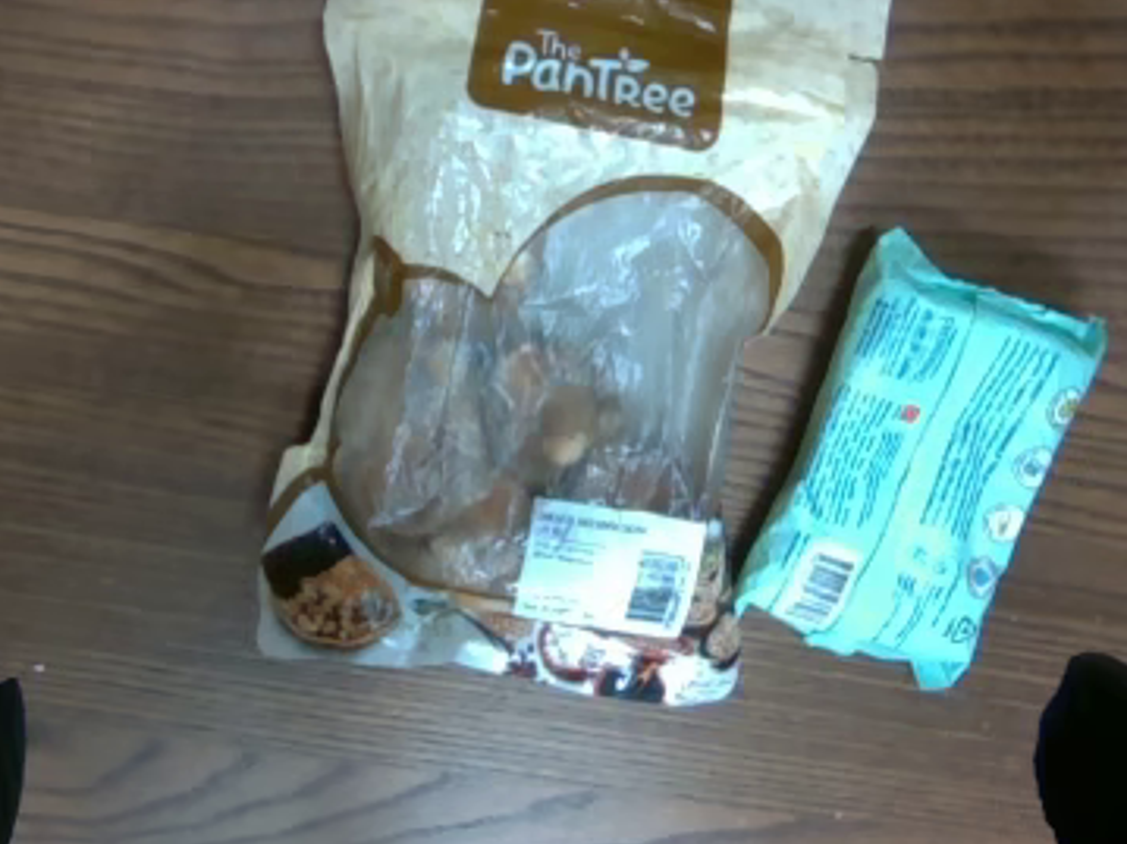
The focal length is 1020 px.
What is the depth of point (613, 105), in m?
0.278
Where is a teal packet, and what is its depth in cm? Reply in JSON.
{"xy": [965, 365], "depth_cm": 29.2}
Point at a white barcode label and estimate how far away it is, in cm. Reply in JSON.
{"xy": [613, 556], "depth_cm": 28.8}
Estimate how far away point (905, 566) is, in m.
0.304
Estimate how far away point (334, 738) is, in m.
0.331
